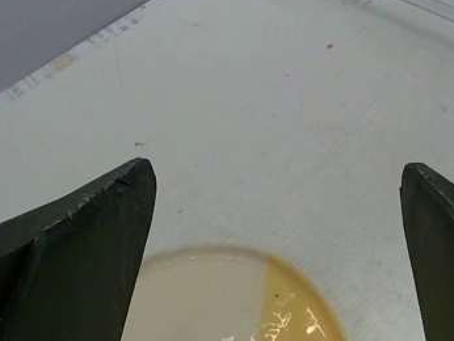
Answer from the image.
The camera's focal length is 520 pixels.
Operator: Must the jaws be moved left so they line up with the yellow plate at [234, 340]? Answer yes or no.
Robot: Yes.
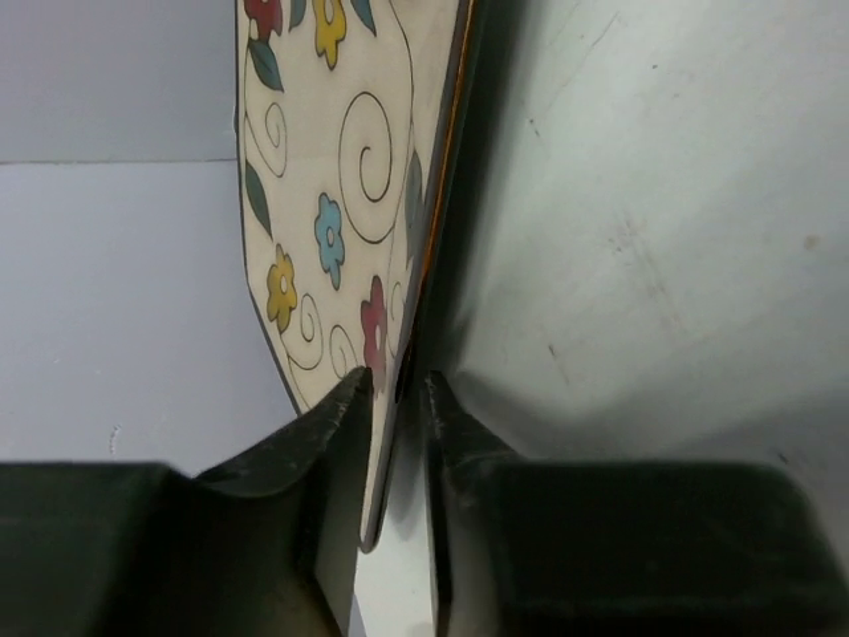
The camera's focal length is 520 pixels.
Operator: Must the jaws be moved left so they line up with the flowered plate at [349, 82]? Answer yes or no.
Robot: Yes.
